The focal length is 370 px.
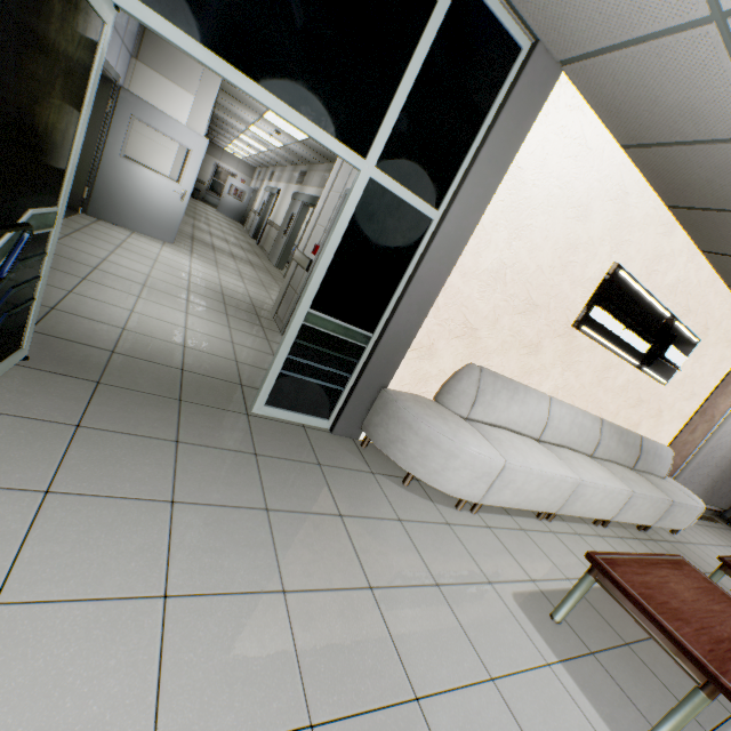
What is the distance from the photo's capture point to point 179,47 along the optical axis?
6.21 ft

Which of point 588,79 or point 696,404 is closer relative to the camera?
point 588,79

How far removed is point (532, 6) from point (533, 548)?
3.93m

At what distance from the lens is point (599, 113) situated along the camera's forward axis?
286 centimetres

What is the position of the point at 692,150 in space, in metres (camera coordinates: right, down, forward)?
(2.44, -1.61, 2.73)

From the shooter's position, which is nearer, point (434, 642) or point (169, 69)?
point (434, 642)

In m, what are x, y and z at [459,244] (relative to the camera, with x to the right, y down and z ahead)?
(0.76, -0.97, 2.94)

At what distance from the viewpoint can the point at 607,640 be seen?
8.21 ft

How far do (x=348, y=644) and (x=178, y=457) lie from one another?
4.38 feet

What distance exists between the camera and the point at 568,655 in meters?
2.19

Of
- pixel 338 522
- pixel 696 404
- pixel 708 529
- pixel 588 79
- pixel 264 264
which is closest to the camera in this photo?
pixel 338 522

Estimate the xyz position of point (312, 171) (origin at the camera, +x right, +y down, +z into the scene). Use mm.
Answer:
(-1639, -5976, 11281)

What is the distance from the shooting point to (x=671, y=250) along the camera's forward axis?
4000 mm

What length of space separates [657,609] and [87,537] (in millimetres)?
2921

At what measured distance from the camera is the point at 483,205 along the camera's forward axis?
286cm

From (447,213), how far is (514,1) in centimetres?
126

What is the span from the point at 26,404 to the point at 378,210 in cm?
244

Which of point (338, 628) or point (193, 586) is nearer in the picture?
point (193, 586)

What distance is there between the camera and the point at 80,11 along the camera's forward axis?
60.8 inches

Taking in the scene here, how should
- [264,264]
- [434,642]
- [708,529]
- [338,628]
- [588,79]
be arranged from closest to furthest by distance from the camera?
[338,628]
[434,642]
[588,79]
[708,529]
[264,264]

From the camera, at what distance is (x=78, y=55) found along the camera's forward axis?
165 cm

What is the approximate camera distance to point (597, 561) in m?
2.26

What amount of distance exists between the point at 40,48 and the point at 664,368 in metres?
6.47
